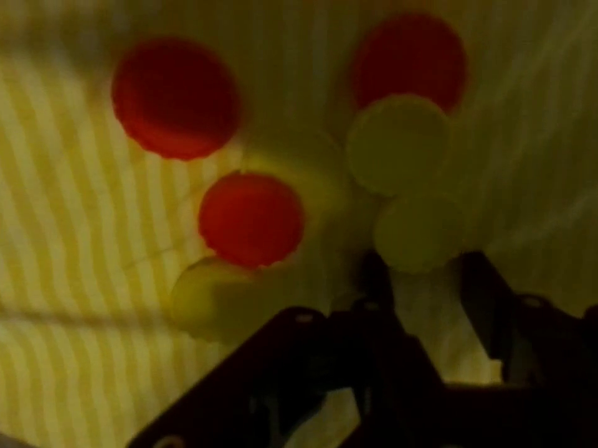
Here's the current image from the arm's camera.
Q: The brightest orange disc at (x=251, y=219): how wide?
a: 30mm
b: 19mm
A: a
Q: What's the minimum gripper opening that fits around the yellow disc at (x=418, y=231)?
A: 29mm.
Q: Could you work out the distance between the darker red disc at (x=175, y=98) and the yellow disc at (x=418, y=231)?
a: 47mm
b: 79mm
A: b
Q: depth of the yellow disc at (x=418, y=231)
a: 266mm
b: 142mm
A: b
